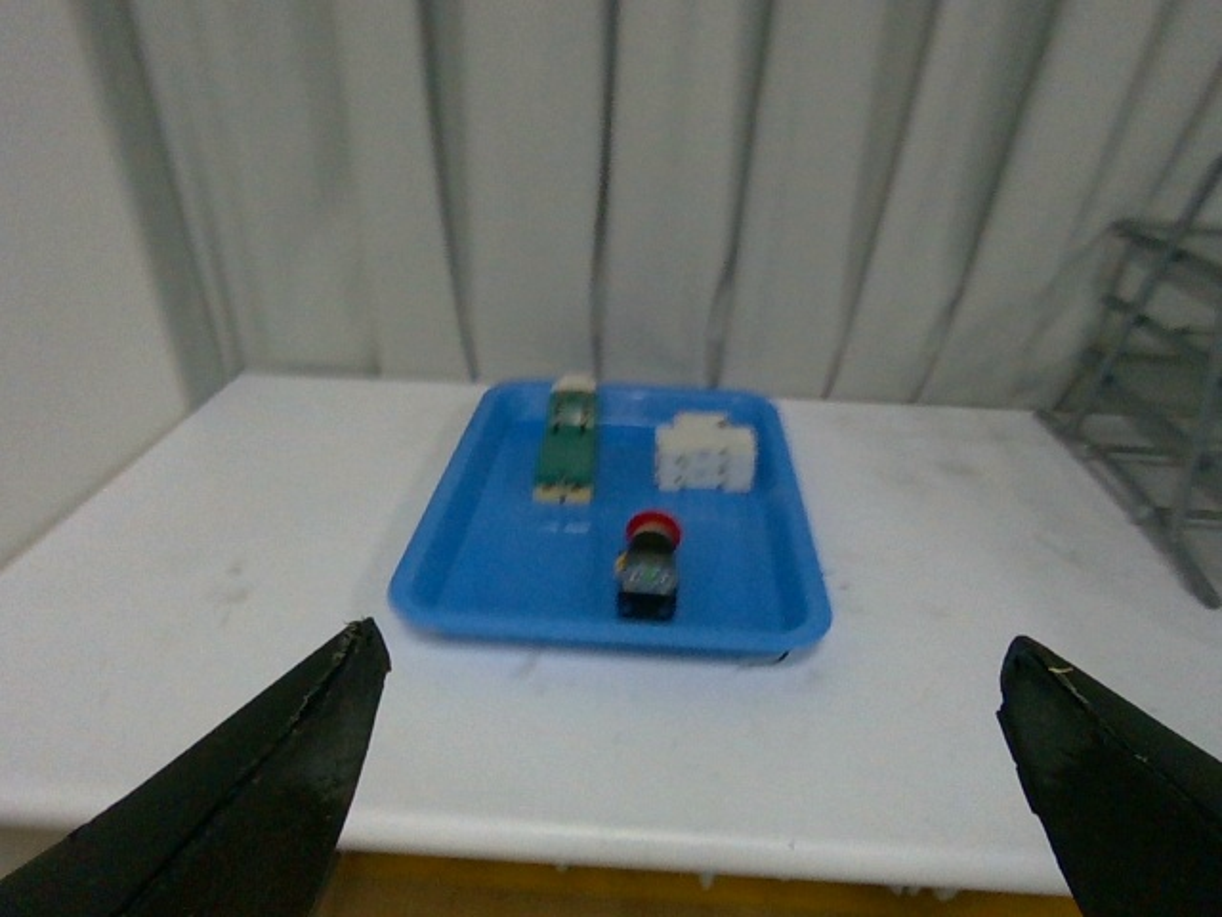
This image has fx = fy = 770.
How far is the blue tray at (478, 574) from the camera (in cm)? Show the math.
Physical span ≈ 26.0 cm
Edge pixels: (431, 502), (810, 531)
Span in pixels = sqrt((810 - 431)^2 + (531 - 502)^2) = 380 px
Depth = focal length * physical span / span in pixels = 770 * 26.0 / 380 = 52.7 cm
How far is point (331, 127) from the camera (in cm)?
61.8
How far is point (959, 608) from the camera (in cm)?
50.1
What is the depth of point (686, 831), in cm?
36.0
